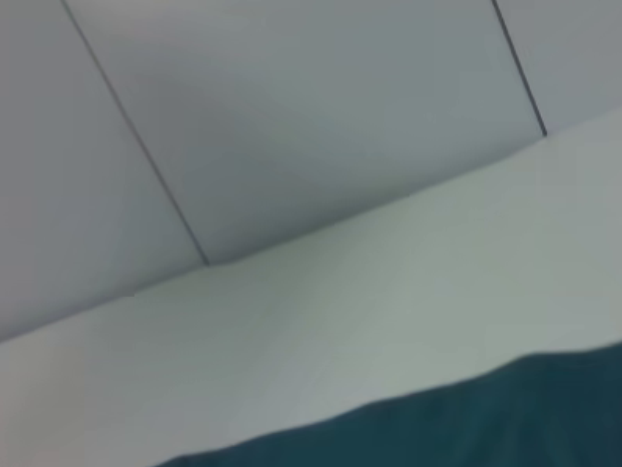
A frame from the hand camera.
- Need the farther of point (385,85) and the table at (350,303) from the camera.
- Point (385,85).
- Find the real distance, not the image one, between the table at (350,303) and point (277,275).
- 0.169 metres.
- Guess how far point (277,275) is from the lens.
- 0.909 metres.
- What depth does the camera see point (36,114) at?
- 1.028 metres.
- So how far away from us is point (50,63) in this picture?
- 0.997 metres.
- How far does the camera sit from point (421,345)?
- 0.627 metres.
